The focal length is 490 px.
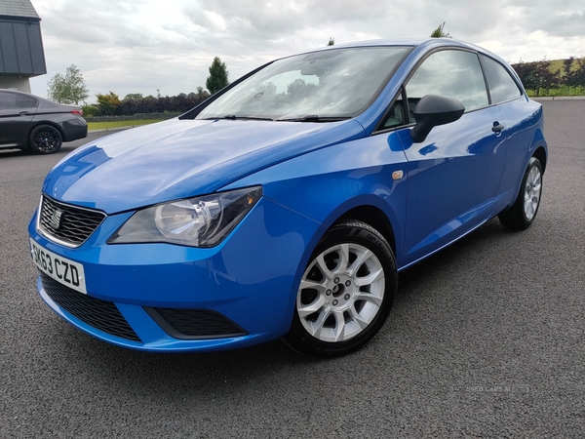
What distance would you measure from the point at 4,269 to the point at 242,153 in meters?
2.44

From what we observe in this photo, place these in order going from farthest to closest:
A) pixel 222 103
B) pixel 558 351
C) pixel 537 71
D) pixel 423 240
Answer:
pixel 537 71 > pixel 222 103 > pixel 423 240 > pixel 558 351

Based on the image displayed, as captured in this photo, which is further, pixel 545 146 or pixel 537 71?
pixel 537 71

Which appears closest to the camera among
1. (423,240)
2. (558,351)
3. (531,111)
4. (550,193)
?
(558,351)

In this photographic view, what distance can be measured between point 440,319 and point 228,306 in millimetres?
1320

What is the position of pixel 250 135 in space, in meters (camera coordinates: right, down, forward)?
(-0.20, -0.40, 2.31)

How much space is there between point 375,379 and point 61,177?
5.65 ft

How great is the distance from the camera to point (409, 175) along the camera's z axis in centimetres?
247

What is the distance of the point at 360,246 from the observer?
7.39 feet

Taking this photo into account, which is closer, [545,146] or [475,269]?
[475,269]

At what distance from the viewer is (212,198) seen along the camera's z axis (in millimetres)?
1854

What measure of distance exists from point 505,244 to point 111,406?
309cm

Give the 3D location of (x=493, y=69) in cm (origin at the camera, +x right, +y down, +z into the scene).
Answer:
(156, -116, 378)

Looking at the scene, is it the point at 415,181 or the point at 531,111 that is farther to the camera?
the point at 531,111

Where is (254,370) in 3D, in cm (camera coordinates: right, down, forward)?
(-17, 68, 221)

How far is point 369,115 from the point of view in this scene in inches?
94.8

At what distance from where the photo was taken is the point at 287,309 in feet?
6.51

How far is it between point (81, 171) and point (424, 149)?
1.72m

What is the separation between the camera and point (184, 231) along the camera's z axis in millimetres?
1824

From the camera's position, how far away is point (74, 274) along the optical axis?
1955 mm

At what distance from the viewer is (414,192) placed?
2.54 m

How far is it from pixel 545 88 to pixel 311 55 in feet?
83.3

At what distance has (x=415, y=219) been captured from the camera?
2.61 metres
